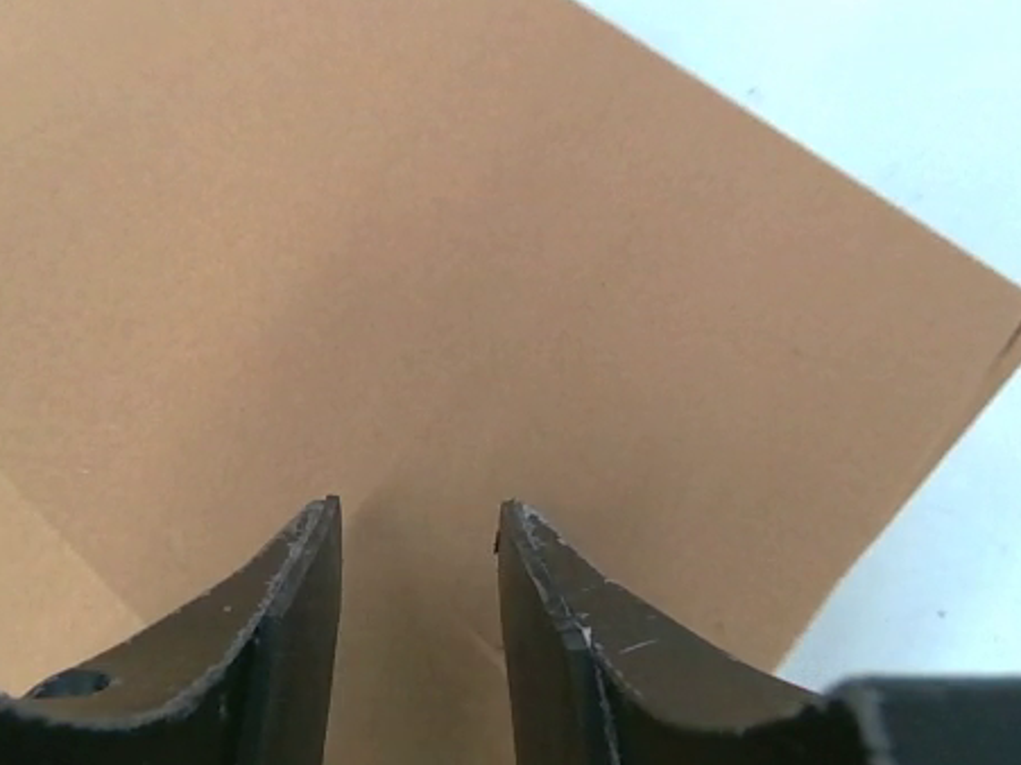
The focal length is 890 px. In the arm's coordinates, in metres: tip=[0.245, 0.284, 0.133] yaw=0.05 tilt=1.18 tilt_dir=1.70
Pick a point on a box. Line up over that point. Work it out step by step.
Box: at (256, 204)
Going straight down, the gripper lands at: (440, 540)
Error right in the picture ~ -0.042 m
Error up in the picture ~ 0.078 m
Picture right, in the arm's axes = (cos(yaw), sin(yaw)) = (cos(0.05), sin(0.05)) = (0.999, 0.050)
Picture up, in the arm's axes = (-sin(yaw), cos(yaw)) = (-0.050, 0.999)
Move = error right * picture right + error up * picture up = -0.042 * (0.999, 0.050) + 0.078 * (-0.050, 0.999) = (-0.046, 0.076) m
New position = tip + move = (0.245, 0.284) + (-0.046, 0.076) = (0.199, 0.360) m
Distance to move = sqrt((-0.046)**2 + 0.076**2) = 0.089 m
Lined up already (within 0.02 m)? 0.089 >= 0.02, so no
